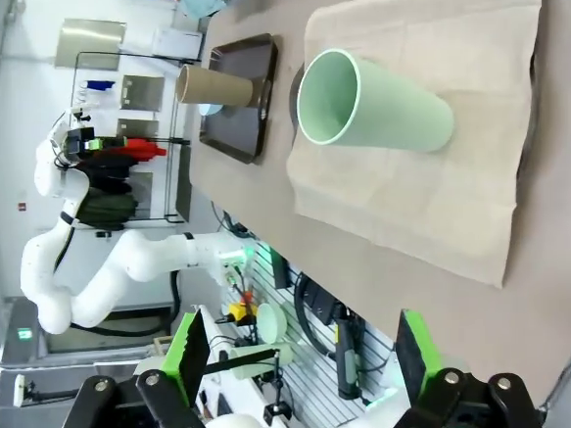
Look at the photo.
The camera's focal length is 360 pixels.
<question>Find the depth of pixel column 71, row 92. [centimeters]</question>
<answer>Maybe 346.6 cm.</answer>
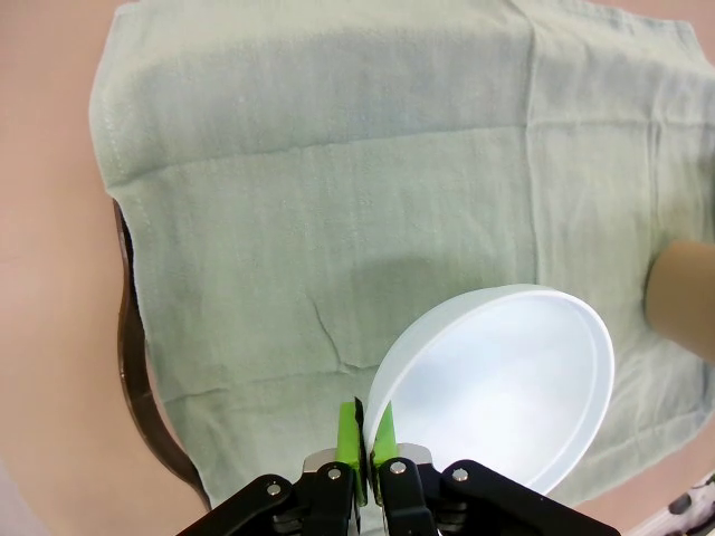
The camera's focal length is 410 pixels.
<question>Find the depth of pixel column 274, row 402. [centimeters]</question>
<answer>Maybe 19.8 cm.</answer>
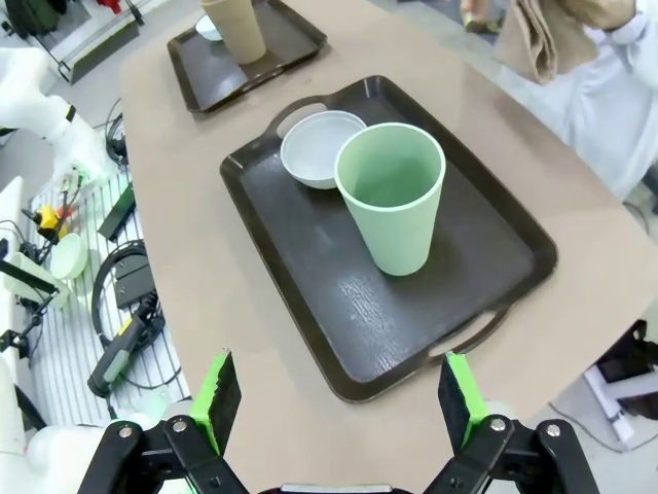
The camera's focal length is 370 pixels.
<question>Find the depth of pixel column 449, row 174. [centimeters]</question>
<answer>Maybe 44.9 cm.</answer>
